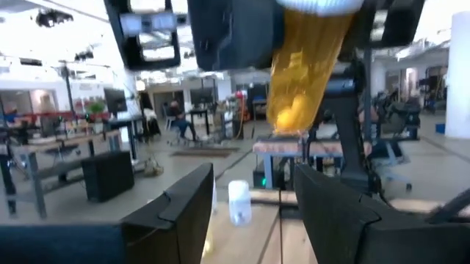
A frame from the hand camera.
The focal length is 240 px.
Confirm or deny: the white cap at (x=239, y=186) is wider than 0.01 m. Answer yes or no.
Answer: yes
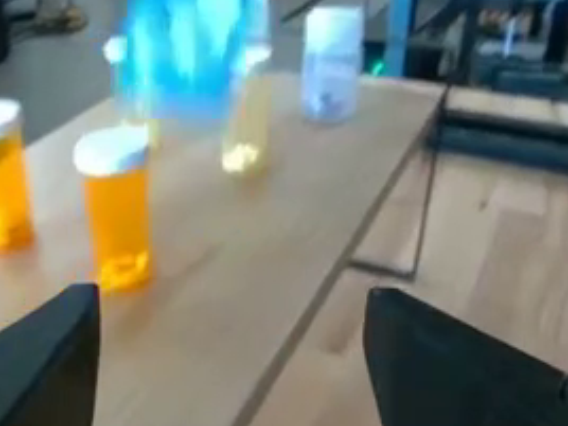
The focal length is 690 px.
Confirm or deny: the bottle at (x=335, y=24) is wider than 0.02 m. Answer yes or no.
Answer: yes
